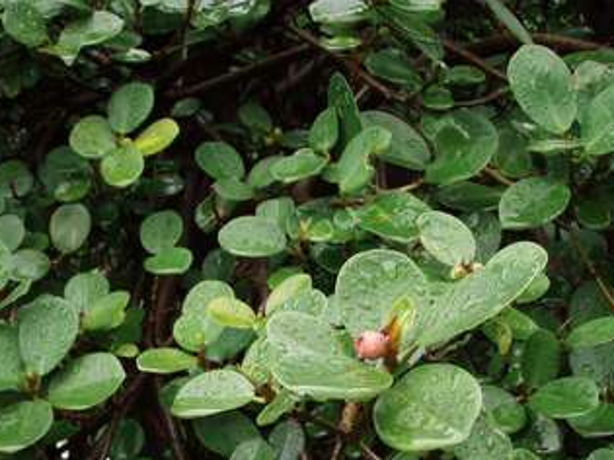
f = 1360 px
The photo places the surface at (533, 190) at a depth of 0.633 meters.
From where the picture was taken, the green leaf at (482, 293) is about 0.442 meters away.
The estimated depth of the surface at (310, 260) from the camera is 0.670 meters.
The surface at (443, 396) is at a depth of 0.445 meters.
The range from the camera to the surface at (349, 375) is 0.438 meters.
